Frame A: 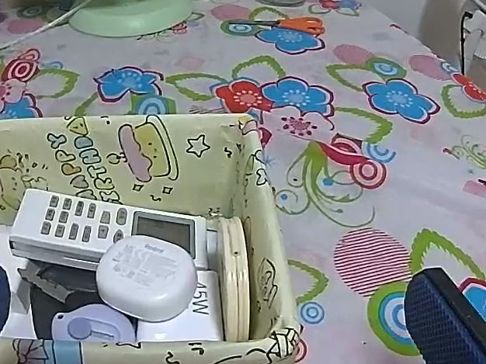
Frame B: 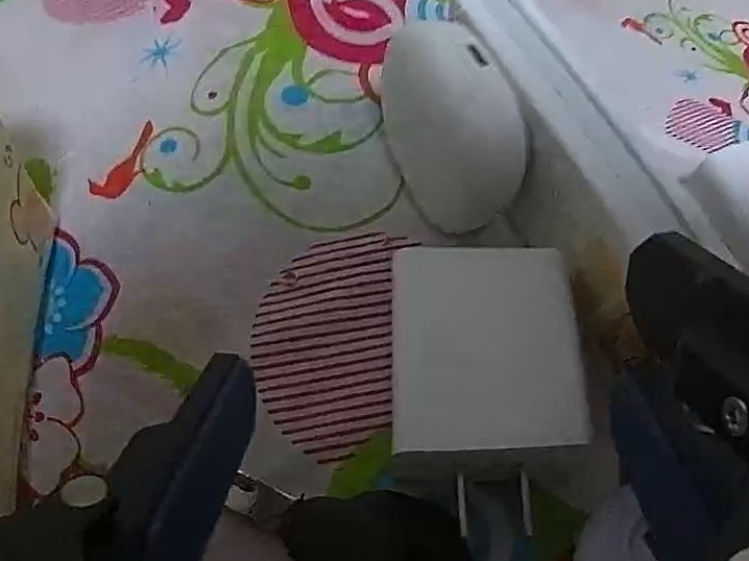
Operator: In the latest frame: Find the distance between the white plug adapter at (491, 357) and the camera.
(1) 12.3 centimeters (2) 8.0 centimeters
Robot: (1)
